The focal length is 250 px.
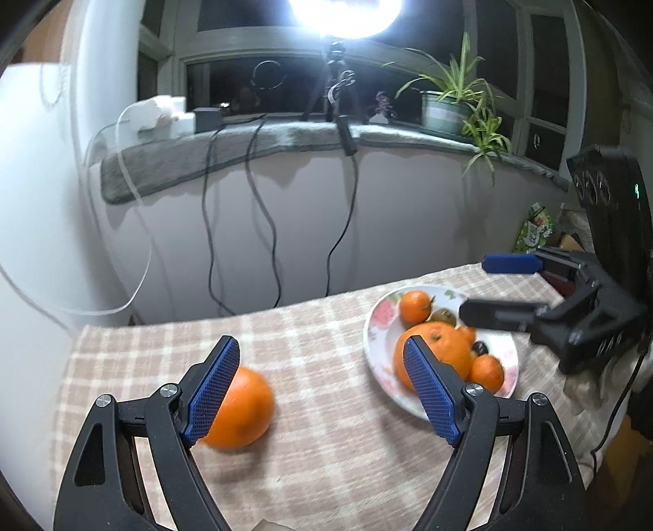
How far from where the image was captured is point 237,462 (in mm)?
153

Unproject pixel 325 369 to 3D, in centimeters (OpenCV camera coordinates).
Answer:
(0.3, 9.7, 23.7)

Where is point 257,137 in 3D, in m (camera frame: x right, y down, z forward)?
(-0.096, -0.201, 0.330)

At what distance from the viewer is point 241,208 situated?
0.399 metres

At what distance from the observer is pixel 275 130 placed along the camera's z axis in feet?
1.095

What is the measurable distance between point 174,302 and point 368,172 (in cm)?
46.1

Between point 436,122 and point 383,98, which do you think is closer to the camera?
point 436,122

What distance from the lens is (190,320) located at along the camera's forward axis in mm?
490

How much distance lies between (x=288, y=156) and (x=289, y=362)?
1.001ft

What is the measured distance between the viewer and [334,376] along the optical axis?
0.756ft

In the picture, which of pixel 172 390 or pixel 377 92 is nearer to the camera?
pixel 172 390

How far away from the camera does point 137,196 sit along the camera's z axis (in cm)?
30.7

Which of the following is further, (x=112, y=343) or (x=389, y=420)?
(x=112, y=343)

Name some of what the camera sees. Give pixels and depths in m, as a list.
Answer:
- potted plant [449, 105]: 0.436 m
- loose orange [240, 409]: 0.150 m
- checked tablecloth [327, 327]: 0.281 m

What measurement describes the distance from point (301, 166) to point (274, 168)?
0.046 metres

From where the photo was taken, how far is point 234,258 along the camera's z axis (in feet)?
1.471

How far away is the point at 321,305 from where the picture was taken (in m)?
0.308

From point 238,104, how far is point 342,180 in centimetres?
85.9
